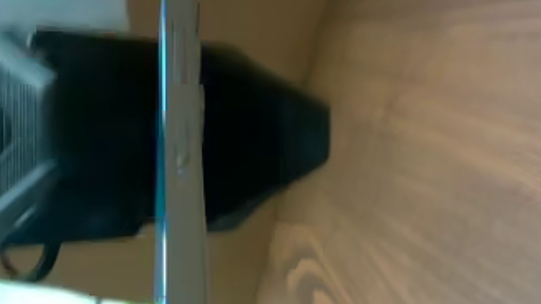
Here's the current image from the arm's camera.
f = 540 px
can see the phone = yes
